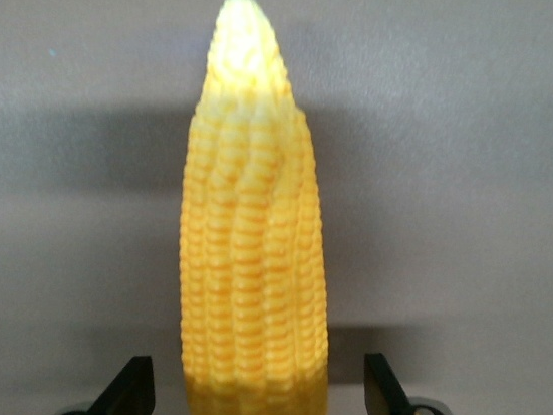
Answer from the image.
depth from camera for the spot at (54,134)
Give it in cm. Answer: around 14.1 cm
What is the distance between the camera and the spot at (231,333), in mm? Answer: around 120 mm
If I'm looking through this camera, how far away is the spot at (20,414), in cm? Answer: around 16.6 cm
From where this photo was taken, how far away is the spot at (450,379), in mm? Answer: around 154 mm
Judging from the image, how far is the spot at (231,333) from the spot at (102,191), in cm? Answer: around 7.1 cm
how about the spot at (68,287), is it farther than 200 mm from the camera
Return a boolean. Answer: false
